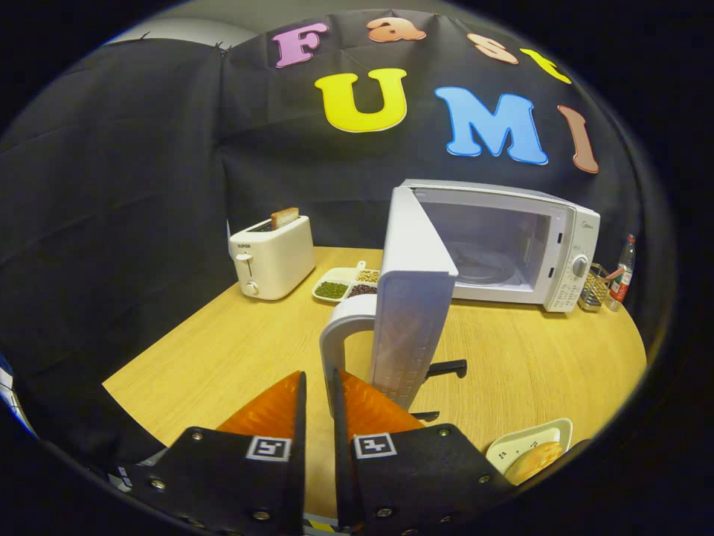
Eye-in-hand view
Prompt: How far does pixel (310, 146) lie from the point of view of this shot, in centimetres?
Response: It's roughly 73.5 centimetres from the lens.

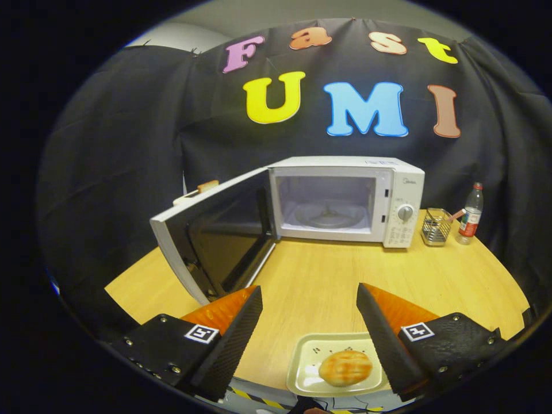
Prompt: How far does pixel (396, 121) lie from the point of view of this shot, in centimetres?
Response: It's roughly 58.3 centimetres from the lens.

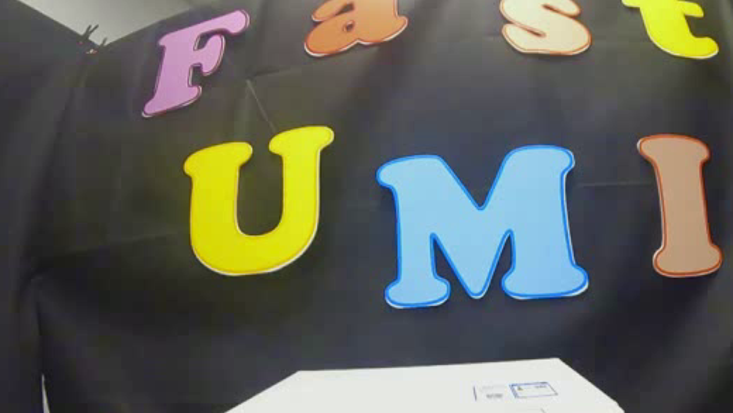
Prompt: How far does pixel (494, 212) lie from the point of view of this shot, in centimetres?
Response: It's roughly 77.7 centimetres from the lens.

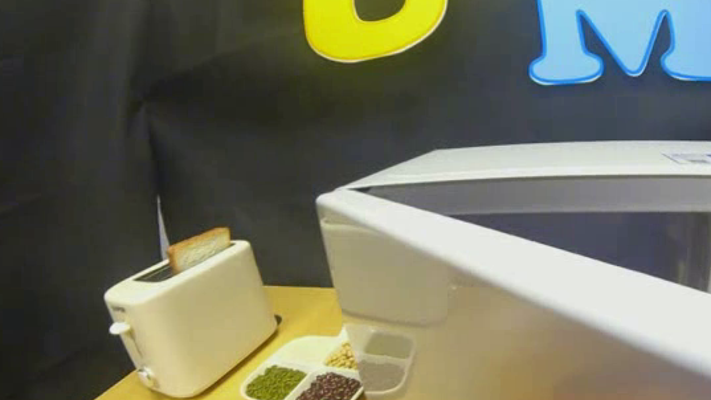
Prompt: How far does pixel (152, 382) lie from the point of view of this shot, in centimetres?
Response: It's roughly 47.9 centimetres from the lens.

